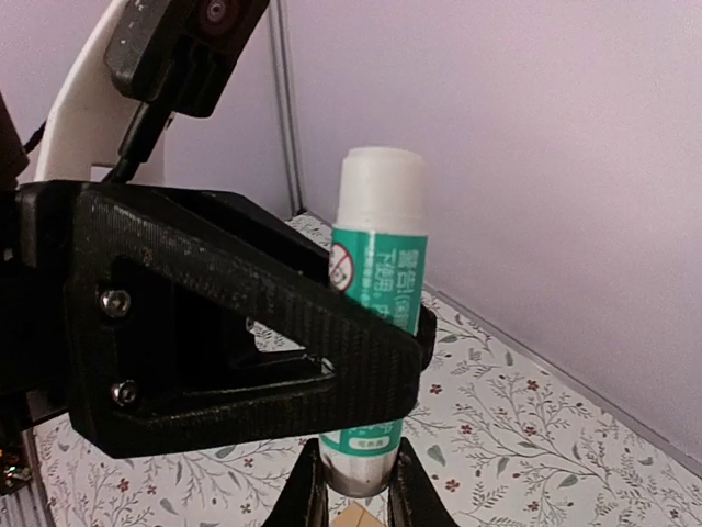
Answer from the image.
### How far would I have to move to get from the surface at (542, 87) to the surface at (472, 311) in a straight line?
372mm

### For my depth test, please say which of the surface at (663, 109) and the surface at (376, 283) is the farther object.
the surface at (663, 109)

### Which object has the greater depth, the surface at (472, 311) or the surface at (451, 422)?
the surface at (472, 311)

### I want to know how far the surface at (309, 230) is from the camera.
800mm

### Work out how far the surface at (494, 235) is from the camera's viewpoint.
504mm

### Compute the norm of the vector from the surface at (663, 109) to the surface at (494, 235).
290mm

### Give me the range from the camera to the surface at (542, 87).
352mm

### Please compute the straight-line distance between the surface at (309, 230) and the surface at (376, 283).
740mm

